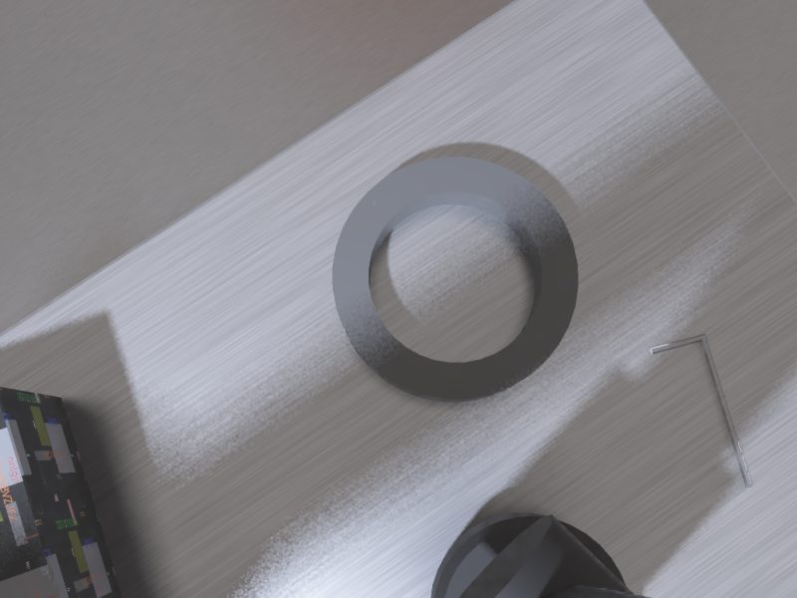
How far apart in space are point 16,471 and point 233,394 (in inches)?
4.22

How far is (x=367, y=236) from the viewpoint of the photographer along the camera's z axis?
1.462ft

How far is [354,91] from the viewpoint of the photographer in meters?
1.284

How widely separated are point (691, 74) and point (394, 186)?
6.15 inches

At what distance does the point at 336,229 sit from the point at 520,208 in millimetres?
86

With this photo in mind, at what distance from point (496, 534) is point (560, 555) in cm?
9.4

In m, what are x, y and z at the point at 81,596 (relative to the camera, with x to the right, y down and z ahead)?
(-0.123, 0.116, 0.394)

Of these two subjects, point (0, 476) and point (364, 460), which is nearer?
point (0, 476)

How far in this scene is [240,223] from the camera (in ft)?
1.545

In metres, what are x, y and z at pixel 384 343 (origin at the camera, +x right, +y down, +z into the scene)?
(-0.006, 0.019, 0.438)

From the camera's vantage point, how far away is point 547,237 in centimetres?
44.6

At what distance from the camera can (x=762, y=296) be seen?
18.36 inches

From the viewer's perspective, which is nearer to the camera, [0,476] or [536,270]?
[0,476]

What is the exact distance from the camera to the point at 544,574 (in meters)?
0.317

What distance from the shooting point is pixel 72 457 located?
1.453ft

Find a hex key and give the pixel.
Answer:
[719, 394]

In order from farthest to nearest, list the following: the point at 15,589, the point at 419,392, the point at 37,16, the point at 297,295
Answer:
the point at 37,16
the point at 297,295
the point at 419,392
the point at 15,589

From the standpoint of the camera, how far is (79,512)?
16.80 inches
